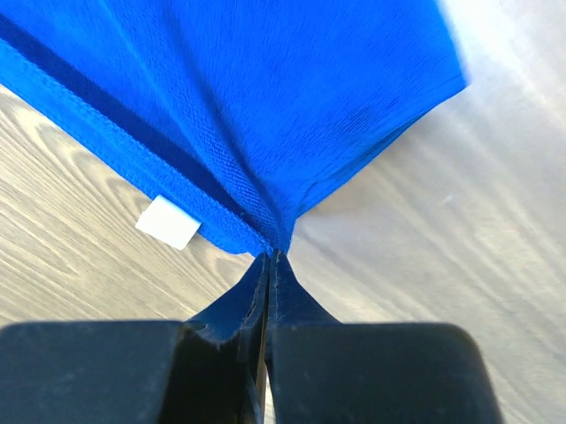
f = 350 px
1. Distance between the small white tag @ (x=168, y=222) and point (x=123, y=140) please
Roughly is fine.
4 cm.
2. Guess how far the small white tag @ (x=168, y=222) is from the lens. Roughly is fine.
17 cm.
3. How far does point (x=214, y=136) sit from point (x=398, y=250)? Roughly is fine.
10 cm.
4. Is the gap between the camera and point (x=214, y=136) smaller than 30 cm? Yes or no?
Yes.
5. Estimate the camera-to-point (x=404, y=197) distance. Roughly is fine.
16 cm.
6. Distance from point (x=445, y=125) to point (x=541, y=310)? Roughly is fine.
12 cm.
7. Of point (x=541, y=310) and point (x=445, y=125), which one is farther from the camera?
Point (x=541, y=310).
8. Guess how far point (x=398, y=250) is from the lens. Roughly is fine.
17 cm.
